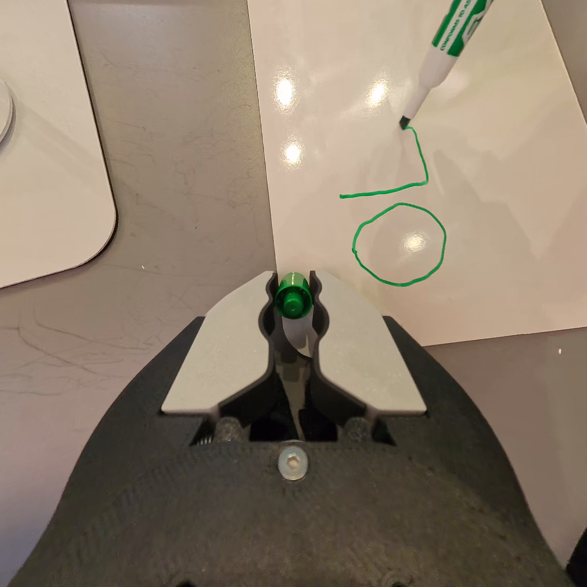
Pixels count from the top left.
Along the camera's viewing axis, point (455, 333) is 5.7in out.
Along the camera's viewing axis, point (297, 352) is 5.5in out.
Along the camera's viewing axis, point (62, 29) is 6.5in out.
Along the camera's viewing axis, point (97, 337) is 5.3in out.
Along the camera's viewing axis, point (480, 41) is 7.2in out.
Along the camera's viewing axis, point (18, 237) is 5.5in out.
